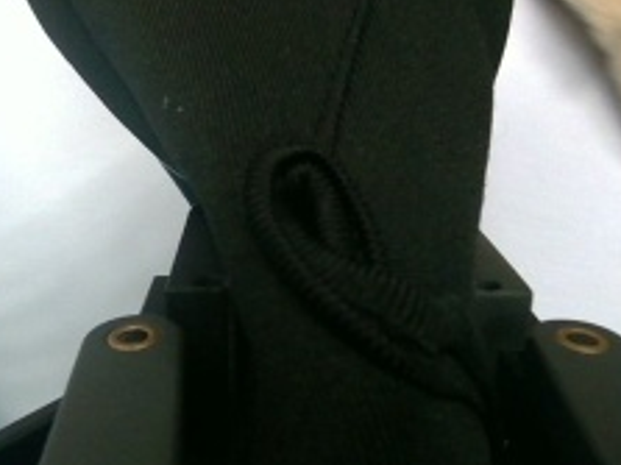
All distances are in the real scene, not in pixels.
distance from point x=446, y=76 to point x=438, y=452 = 5.3 cm
point x=268, y=90 camera range = 8.6 cm
depth reading for point x=226, y=393 = 7.7 cm
point-to-point distance point x=48, y=84–point x=226, y=393 = 21.3 cm
camera depth of point x=137, y=68 = 9.1 cm
point x=438, y=452 z distance from camera = 6.9 cm
point x=446, y=76 range from camera = 9.1 cm
